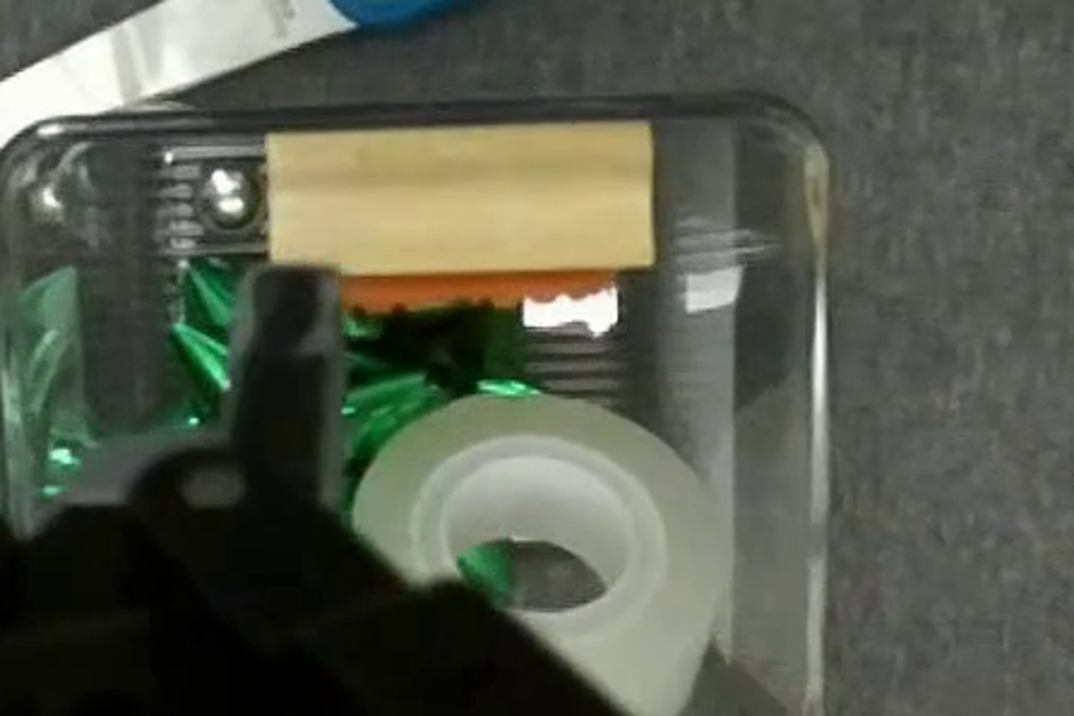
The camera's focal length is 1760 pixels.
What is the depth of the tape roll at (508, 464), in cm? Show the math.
Actual span ~ 5.2 cm
Edge pixels: (407, 427), (716, 623)
Apparent span = sqrt((716 - 407)**2 + (623 - 427)**2) = 366 px
Distance = focal length * actual span / apparent span = 1760 * 5.2 / 366 = 25.0 cm
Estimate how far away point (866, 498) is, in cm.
29.9
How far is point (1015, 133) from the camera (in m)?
0.287
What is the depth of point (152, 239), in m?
0.280
